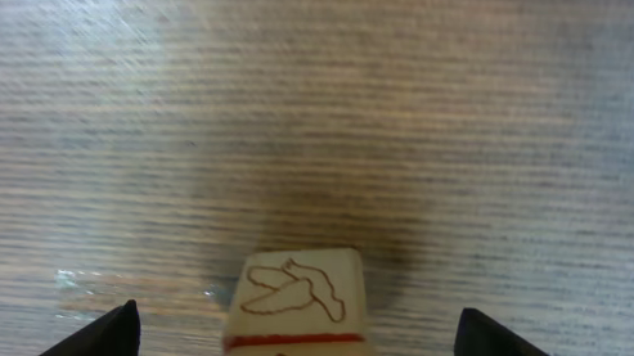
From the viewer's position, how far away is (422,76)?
9.1 cm

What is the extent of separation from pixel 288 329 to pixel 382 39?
6.3cm

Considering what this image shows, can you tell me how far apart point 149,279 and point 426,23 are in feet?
0.319

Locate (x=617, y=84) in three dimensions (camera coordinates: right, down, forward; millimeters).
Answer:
(63, -20, 89)

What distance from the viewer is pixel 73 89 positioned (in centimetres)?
9.6

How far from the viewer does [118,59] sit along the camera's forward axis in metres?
0.093

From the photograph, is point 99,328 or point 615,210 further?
point 615,210

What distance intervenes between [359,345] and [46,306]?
10.0 cm

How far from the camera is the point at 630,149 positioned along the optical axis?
0.311ft

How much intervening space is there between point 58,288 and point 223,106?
78 millimetres

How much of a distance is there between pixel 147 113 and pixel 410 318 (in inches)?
3.44

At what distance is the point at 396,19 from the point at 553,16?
0.102 ft

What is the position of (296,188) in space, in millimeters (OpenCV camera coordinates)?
(-5, 3, 103)

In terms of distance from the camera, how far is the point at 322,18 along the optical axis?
87 mm

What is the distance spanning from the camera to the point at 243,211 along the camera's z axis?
4.17 inches

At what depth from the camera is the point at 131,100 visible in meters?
0.096

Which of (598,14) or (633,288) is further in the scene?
(633,288)

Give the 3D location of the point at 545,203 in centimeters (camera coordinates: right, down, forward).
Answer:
(5.4, 0.6, 10.1)

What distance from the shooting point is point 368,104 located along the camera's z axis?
94mm

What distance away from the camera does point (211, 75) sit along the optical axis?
0.305 feet
